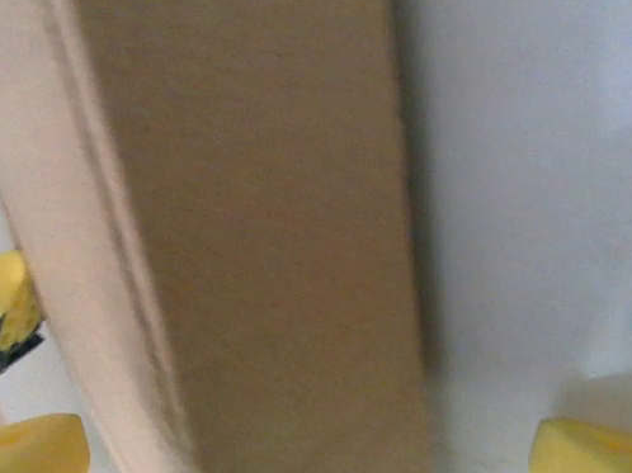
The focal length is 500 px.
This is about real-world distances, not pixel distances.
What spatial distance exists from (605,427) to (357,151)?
6.3 centimetres

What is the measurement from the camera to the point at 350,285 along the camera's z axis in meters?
0.09

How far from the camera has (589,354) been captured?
0.08m

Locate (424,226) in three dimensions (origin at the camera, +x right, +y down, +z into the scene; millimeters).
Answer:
(22, -2, 103)

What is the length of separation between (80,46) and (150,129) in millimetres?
12

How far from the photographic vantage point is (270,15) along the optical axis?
70 millimetres

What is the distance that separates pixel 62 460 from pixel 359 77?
8.3 centimetres

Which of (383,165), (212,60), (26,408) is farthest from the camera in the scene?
(26,408)

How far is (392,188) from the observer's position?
0.09 m

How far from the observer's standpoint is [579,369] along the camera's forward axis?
8.5 centimetres

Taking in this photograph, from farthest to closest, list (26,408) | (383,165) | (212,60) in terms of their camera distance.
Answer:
(26,408)
(383,165)
(212,60)

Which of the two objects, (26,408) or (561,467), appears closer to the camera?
(561,467)

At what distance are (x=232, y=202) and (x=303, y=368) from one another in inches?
1.28

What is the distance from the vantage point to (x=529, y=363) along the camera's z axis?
0.09m

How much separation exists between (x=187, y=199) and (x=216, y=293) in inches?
0.58

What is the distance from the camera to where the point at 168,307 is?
71 mm

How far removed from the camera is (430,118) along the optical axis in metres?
0.09

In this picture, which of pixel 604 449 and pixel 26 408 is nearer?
pixel 604 449

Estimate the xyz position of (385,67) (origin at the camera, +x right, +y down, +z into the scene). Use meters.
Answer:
(0.011, -0.028, 0.083)

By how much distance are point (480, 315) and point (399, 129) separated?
0.04m

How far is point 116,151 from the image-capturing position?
0.06m

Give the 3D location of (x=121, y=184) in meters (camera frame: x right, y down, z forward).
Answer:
(-0.025, -0.007, 0.064)

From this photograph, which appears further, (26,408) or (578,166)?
(26,408)
